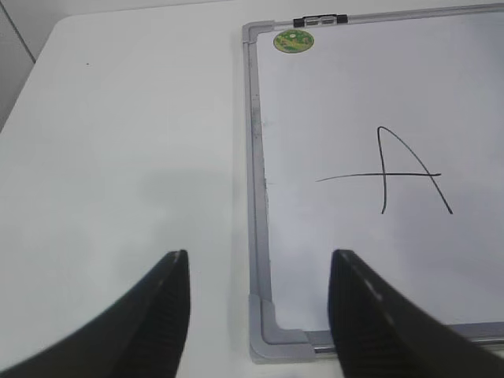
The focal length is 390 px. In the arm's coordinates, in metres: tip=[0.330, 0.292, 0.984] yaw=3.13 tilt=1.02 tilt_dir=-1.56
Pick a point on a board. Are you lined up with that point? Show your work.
Board: pixel (331, 244)
Where the gripper would land, going straight down: below the picture
Offset right in the picture ≈ 0.060 m
Offset up in the picture ≈ 0.108 m
Picture right, in the arm's axes = (cos(yaw), sin(yaw)) = (cos(3.13), sin(3.13)) = (-1.000, 0.012)
Picture up, in the arm's axes = (-sin(yaw), cos(yaw)) = (-0.012, -1.000)
Move = offset right · picture right + offset up · picture up = 0.060 · (-1.000, 0.012) + 0.108 · (-0.012, -1.000) = (-0.061, -0.107) m
New position = tip + move = (0.330, 0.292) + (-0.061, -0.107) = (0.269, 0.185) m
Distance to move = √((-0.061)² + (-0.107)²) = 0.123 m
Lined up (within 0.02 m)? 0.123 ≥ 0.02, so no
